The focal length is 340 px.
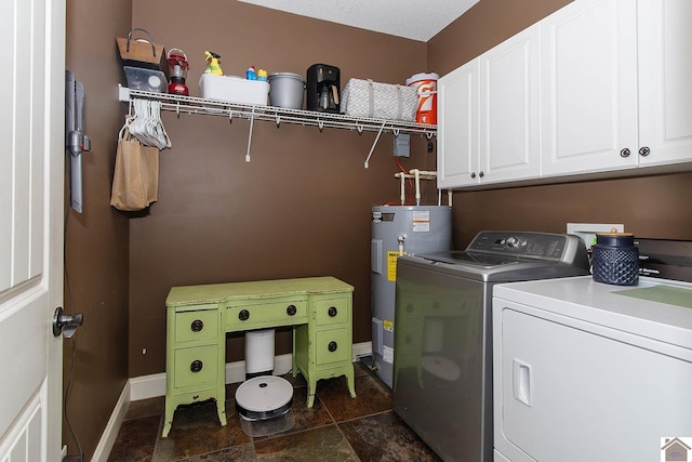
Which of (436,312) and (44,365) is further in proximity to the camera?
(436,312)

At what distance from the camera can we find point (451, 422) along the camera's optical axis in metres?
1.48

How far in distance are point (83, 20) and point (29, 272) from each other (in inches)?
46.2

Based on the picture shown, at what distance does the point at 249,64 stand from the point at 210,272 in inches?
57.4

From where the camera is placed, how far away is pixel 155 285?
86.5 inches

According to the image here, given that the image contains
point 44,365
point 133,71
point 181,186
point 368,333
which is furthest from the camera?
point 368,333

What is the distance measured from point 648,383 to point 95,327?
1.95 m

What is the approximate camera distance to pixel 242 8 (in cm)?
237

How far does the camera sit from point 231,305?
1934 mm

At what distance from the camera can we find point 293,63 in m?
2.51

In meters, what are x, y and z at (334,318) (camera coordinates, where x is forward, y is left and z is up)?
(2.12, 0.07, -0.54)

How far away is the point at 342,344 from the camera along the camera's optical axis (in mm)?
2146

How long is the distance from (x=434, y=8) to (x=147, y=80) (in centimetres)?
196

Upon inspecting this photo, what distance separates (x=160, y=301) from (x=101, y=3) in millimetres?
1626

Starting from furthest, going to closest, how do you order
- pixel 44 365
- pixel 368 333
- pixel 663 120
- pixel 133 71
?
pixel 368 333, pixel 133 71, pixel 663 120, pixel 44 365

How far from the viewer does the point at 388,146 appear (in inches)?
109

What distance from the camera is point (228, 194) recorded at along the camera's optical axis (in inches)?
91.9

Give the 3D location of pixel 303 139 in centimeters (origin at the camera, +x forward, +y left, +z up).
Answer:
(251, 31, 67)

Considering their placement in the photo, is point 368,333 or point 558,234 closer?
point 558,234

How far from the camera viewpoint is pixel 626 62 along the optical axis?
4.10 feet

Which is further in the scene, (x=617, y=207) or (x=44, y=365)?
(x=617, y=207)

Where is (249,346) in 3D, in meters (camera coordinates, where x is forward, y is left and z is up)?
(2.24, 0.63, -0.76)

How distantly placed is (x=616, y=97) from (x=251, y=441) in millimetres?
2224
